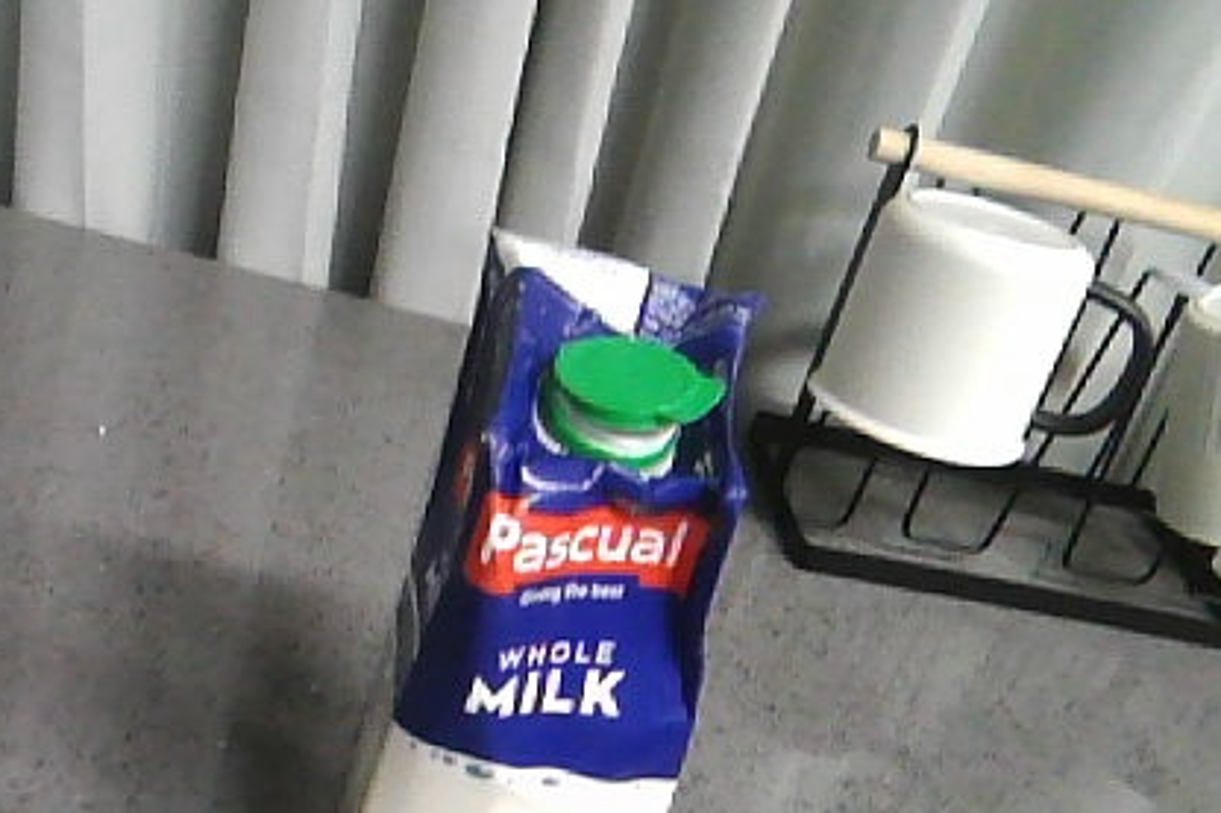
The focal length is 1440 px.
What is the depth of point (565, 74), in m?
0.720
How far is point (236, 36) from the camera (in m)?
0.718
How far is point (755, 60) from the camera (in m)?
0.718
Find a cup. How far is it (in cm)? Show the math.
Position in the image: (967, 294)
Endpoints: (852, 285), (1134, 401)
Apparent size = sqrt((1134 - 852)**2 + (401 - 285)**2) = 305 px
Actual size ~ 12.9 cm
Depth = focal length * actual size / apparent size = 1440 * 12.9 / 305 = 60.9 cm
